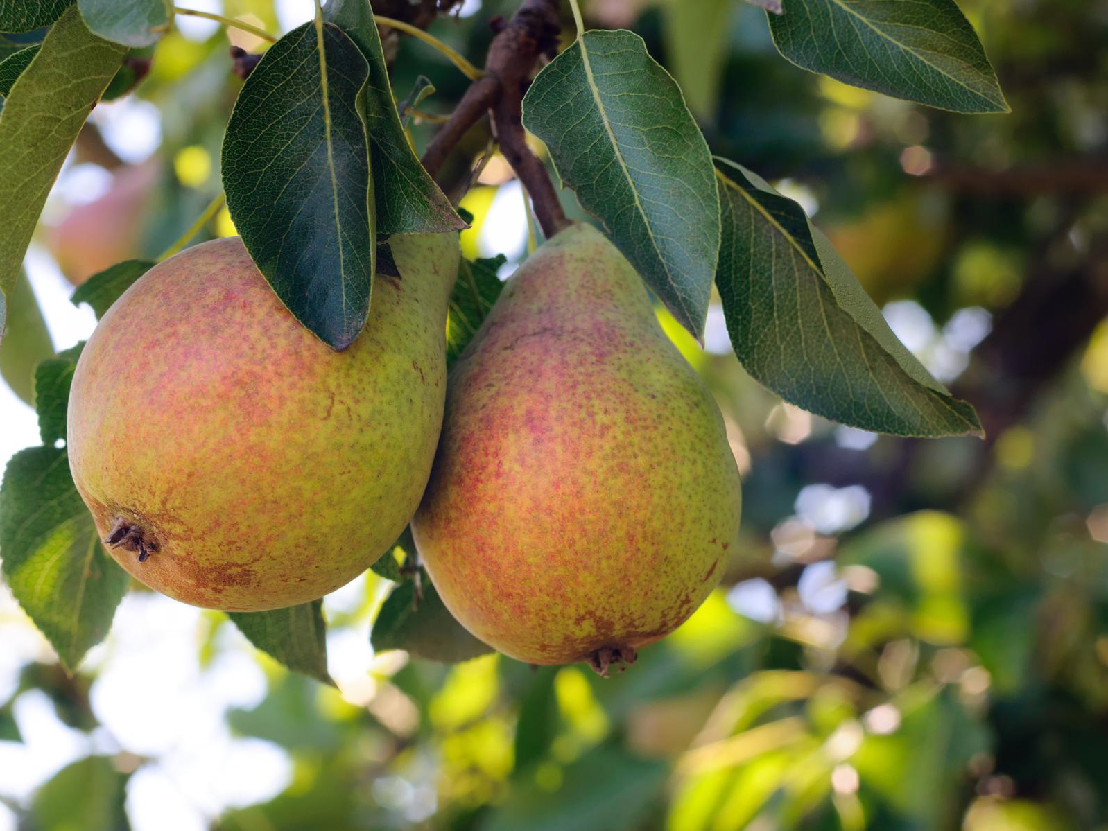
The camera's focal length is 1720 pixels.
camera-to-point at column 272, row 127 distance (meters) = 0.349
distance from camera to the yellow-green pear seen at column 575, row 469 (meters) = 0.352
distance between the green leaf seen at column 306, row 180 and the yellow-green pear seen at column 575, row 469 (meters) = 0.080
the point at column 643, row 506 / the point at column 35, row 183 distance (meters) = 0.138
the green leaf seen at column 306, row 180 depth (meters) = 0.346
the point at column 35, row 183 range from camera (meters) = 0.341
